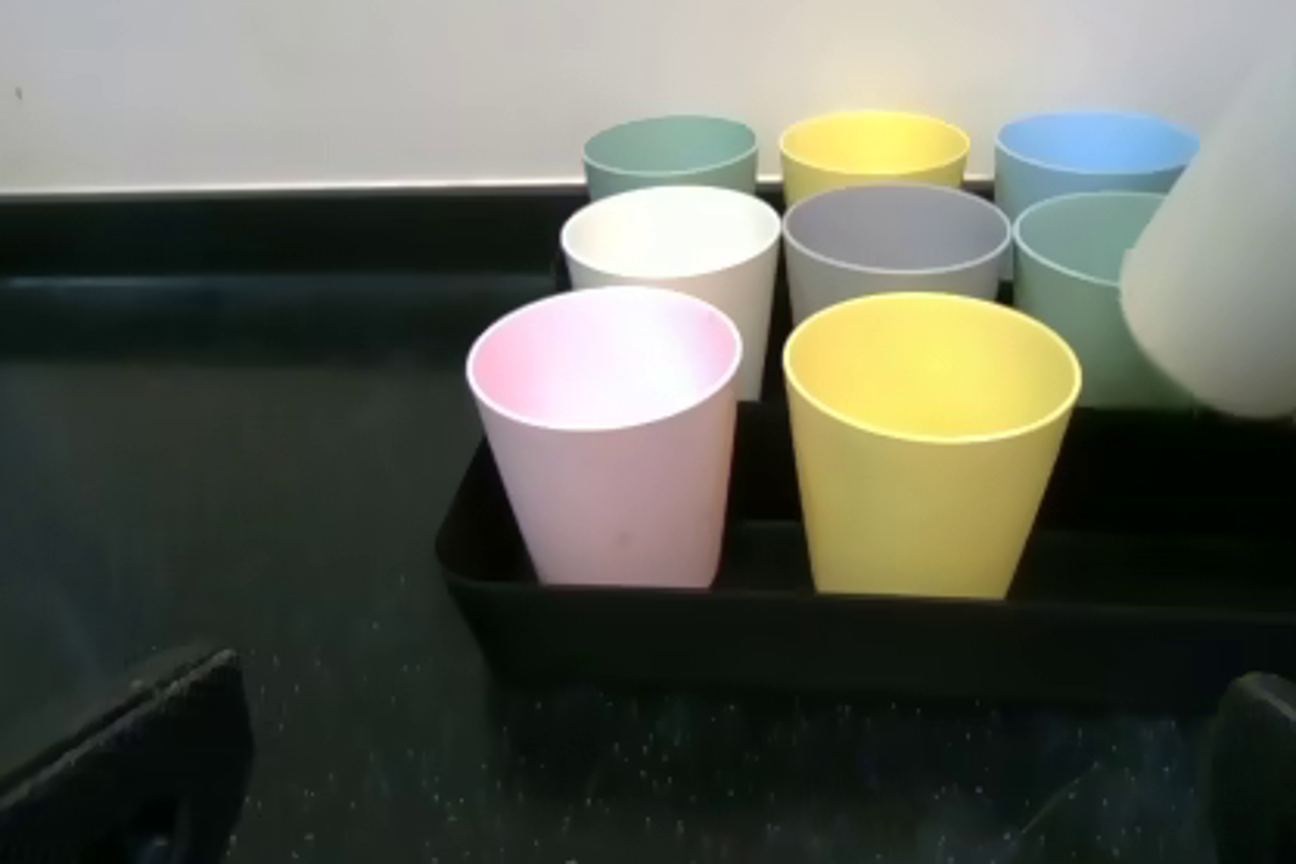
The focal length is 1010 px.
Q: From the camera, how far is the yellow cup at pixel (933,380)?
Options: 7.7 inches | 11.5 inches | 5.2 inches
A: 11.5 inches
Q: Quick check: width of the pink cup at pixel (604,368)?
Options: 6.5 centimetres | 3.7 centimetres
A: 6.5 centimetres
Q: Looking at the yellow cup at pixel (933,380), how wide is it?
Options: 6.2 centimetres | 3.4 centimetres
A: 6.2 centimetres
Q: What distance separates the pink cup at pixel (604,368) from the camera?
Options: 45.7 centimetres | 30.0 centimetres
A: 30.0 centimetres
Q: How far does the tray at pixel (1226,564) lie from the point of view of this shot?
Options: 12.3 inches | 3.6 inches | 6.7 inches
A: 12.3 inches
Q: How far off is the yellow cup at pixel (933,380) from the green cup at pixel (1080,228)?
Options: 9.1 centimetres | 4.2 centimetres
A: 9.1 centimetres
